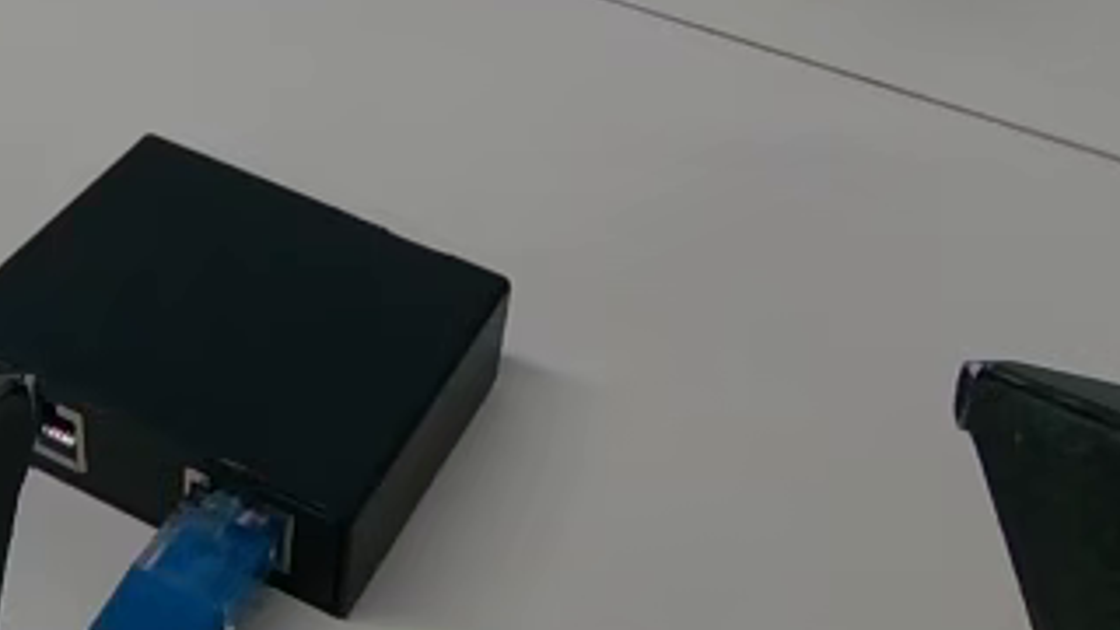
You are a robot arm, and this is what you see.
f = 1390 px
What's the actual width across the small black box located at (215, 327)?
=> 2.3 inches
Distance of the small black box located at (215, 327) from the lens?
=> 6.6 inches
